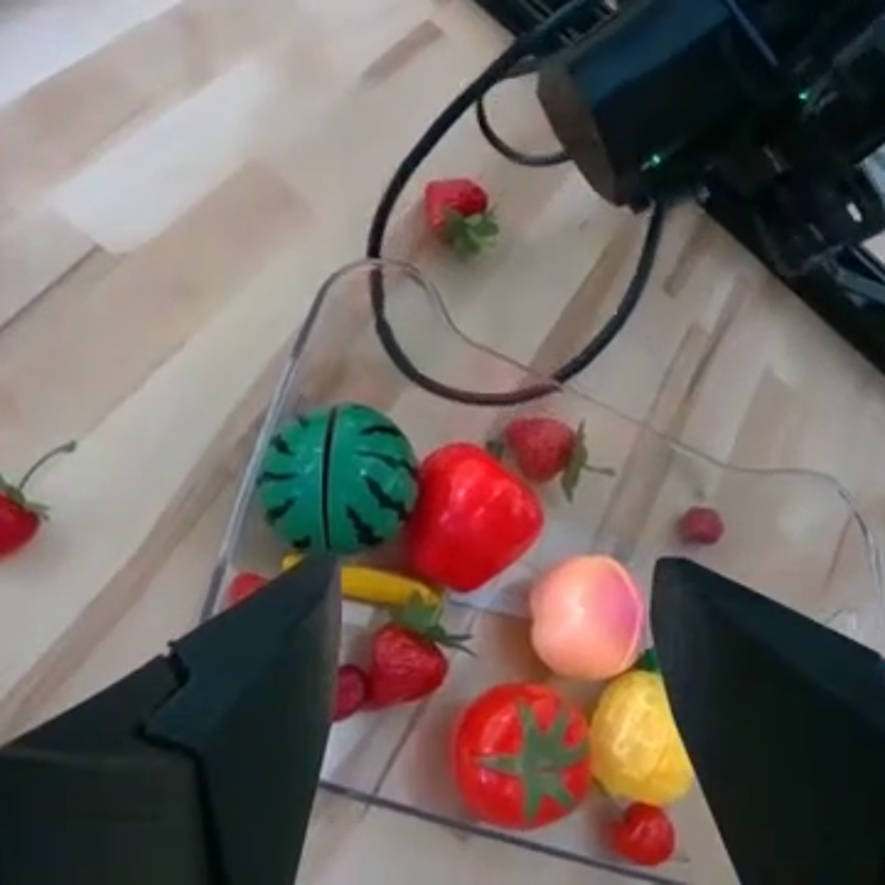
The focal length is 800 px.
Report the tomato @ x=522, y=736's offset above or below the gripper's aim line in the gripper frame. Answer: In the tool frame, the vertical correction needed to align with the tomato @ x=522, y=736 is 14.3cm down.
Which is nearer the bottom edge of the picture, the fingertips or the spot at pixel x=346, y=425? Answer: The fingertips are nearer the bottom of the picture than the spot at pixel x=346, y=425.
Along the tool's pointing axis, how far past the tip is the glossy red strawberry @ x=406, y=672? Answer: Along the tool axis, the glossy red strawberry @ x=406, y=672 sits beyond the tool tip by 16.0cm.
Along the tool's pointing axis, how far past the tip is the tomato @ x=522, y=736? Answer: Along the tool axis, the tomato @ x=522, y=736 sits beyond the tool tip by 14.2cm.
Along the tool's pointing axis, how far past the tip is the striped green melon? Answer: Along the tool axis, the striped green melon sits beyond the tool tip by 16.8cm.
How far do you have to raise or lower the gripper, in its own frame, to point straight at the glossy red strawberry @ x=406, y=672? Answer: The gripper's vertical error to the glossy red strawberry @ x=406, y=672, expressed in its own frame, is 12.8cm down.
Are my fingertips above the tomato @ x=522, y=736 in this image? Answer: Yes.
